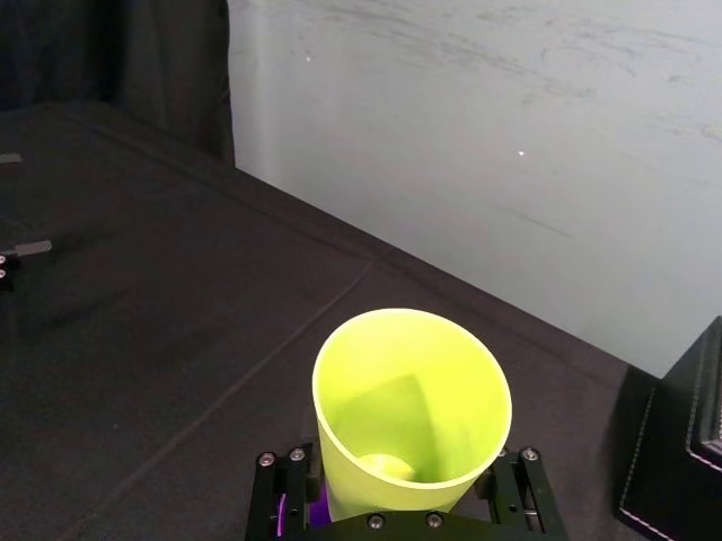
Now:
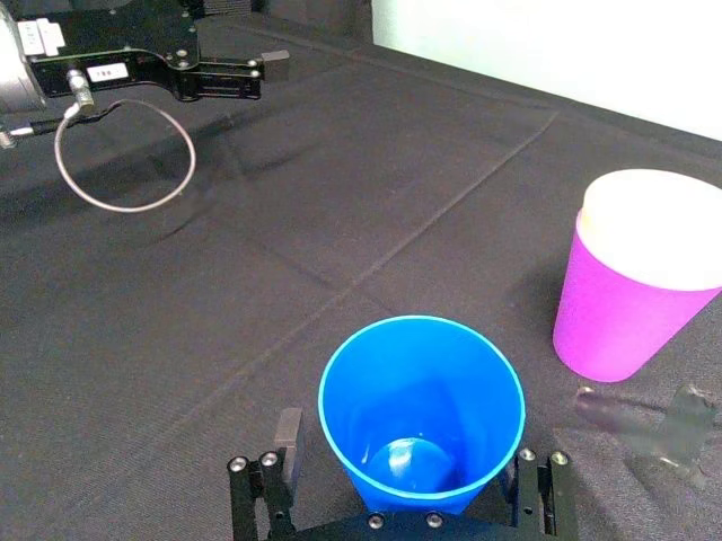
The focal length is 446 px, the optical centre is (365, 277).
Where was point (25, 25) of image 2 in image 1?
out of view
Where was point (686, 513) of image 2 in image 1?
out of view
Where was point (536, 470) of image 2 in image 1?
on the gripper
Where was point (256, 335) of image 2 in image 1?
out of view
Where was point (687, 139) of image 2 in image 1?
[478, 300]
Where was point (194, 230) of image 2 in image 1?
out of view
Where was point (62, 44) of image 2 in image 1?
out of view
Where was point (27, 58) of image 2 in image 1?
out of view
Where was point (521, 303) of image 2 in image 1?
hidden
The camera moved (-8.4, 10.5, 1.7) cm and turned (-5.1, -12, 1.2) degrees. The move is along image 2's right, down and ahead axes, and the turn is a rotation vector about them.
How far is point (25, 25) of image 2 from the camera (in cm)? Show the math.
Same point in image 1: out of view, so can't triangulate
Depth by eye: about 25.6 cm
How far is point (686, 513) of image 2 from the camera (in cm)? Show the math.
Same point in image 1: out of view, so can't triangulate
Depth by eye: about 18.5 cm
